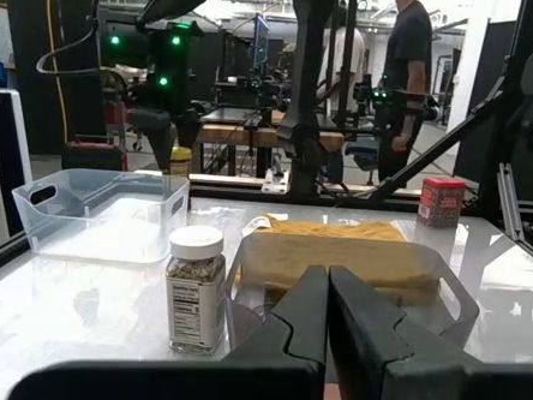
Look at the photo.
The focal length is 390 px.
### Suppose we store range-from-camera for the yellow cap at (180, 153) and the white-capped jar. Which gets the maximum of the two ranges, the yellow cap at (180, 153) or the white-capped jar?
(A) the white-capped jar
(B) the yellow cap
B

### If pixels are streamed from the bottom row upward, does the white cap at (193, 239) arrive before the yellow cap at (180, 153)?
(A) yes
(B) no
A

